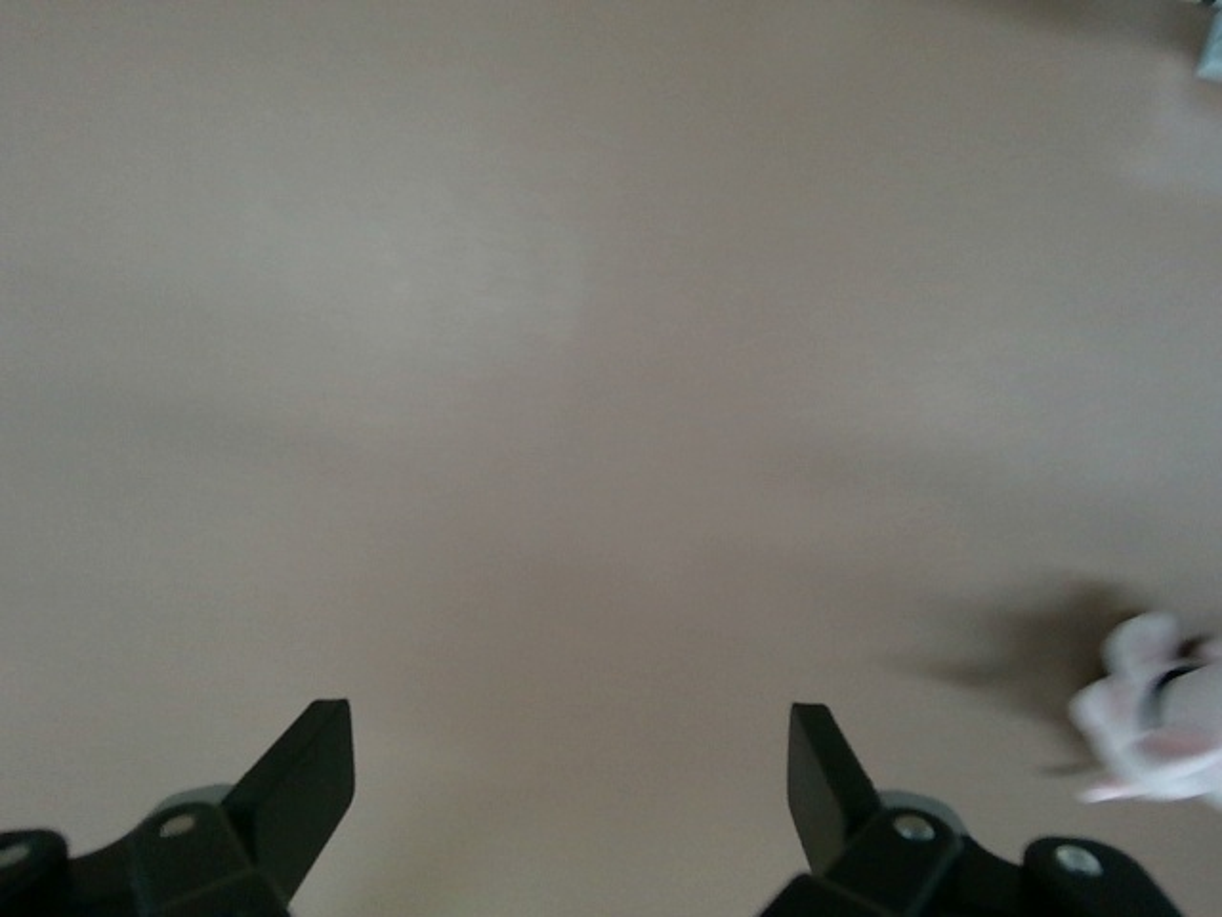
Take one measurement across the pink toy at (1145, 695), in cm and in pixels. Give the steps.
Real span ≈ 12.6 cm
Edges: (1145, 614), (1145, 797)
Span in pixels = 797 − 614 = 183 px
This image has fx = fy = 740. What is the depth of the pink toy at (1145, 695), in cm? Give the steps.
Distance = focal length × real span / span in pixels = 740 × 12.6 / 183 = 51.0 cm
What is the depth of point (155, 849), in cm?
10.1
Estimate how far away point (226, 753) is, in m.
0.627
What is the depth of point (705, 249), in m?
0.535
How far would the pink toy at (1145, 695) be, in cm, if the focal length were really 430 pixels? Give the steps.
Distance = focal length × real span / span in pixels = 430 × 12.6 / 183 = 29.6 cm
